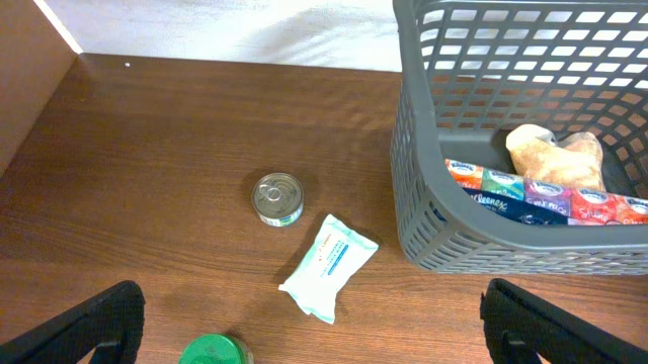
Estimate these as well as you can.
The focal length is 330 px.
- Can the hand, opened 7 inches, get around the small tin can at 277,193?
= yes
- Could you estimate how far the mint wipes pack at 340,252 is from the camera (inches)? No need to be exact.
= 18
